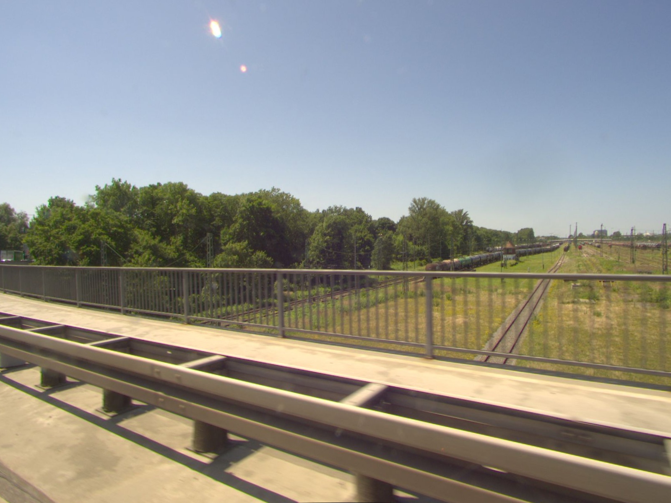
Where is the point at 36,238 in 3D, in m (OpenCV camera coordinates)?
(-46.41, -1.86, 64.65)

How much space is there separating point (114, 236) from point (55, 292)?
70.5 m

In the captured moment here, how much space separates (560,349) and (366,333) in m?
18.7

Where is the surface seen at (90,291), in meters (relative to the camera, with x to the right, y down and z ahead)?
(-5.87, 0.92, 9.96)

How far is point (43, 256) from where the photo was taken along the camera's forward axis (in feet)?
199

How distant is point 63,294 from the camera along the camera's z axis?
11144 mm

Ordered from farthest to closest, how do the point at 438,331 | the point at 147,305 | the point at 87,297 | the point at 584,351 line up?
the point at 438,331, the point at 584,351, the point at 87,297, the point at 147,305

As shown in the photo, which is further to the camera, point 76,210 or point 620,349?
point 76,210

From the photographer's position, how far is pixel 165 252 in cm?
7466

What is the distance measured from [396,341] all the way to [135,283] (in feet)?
114

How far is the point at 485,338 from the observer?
41.7 meters

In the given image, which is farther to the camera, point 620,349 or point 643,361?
point 620,349

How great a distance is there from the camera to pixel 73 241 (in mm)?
64959

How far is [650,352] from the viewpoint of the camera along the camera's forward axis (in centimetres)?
3491

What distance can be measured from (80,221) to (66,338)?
246 feet

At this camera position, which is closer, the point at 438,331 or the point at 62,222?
the point at 438,331

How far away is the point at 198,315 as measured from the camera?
739 centimetres

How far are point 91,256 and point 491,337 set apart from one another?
192 feet

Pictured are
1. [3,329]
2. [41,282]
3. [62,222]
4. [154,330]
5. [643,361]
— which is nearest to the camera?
[3,329]

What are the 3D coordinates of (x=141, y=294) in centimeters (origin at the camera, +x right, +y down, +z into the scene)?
(-402, 86, 859)

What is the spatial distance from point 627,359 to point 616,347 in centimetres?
410

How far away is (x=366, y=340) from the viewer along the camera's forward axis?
4209cm

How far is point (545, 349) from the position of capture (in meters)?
36.6
